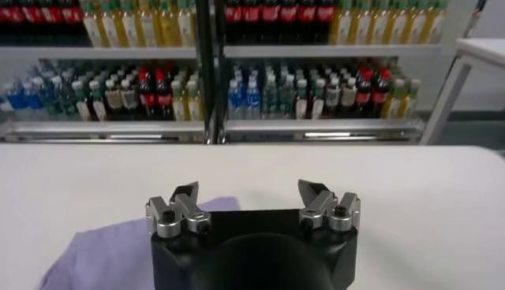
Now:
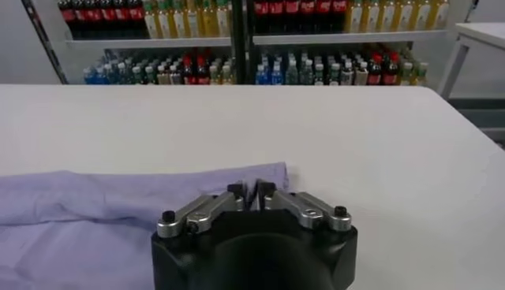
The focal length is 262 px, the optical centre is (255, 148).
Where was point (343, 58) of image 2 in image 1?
[328, 73]
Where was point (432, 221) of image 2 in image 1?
out of view
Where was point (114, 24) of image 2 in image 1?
[42, 28]
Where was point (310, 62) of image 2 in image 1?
[291, 78]
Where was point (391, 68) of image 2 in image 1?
[382, 85]
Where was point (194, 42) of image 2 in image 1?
[151, 53]
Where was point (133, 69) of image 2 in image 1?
[73, 85]
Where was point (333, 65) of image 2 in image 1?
[317, 81]
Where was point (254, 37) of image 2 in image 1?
[225, 48]
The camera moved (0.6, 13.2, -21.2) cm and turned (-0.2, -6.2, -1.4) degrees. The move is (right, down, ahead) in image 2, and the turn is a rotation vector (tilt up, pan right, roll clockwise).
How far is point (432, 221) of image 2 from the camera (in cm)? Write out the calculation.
Same point in image 1: out of view, so can't triangulate
Estimated depth ~ 26.9 cm
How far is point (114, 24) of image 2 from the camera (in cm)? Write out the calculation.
Same point in image 1: (42, 28)
Lens distortion: small
Without the rotation = (42, 28) rotated by (0.2, 6.2, 1.4) degrees = (88, 32)
Parallax in x = 88 - 114 = -26 px
Pixels from centre = 88 - 255 = -167 px
Depth = (focal length * move right - pixels from centre * move ahead) / parallax = (262 * 0.6 - (-167) * (-21.2)) / (-26) = (157.2 - 3540.4) / (-26) = -3383.2 / (-26) = 130.1 cm
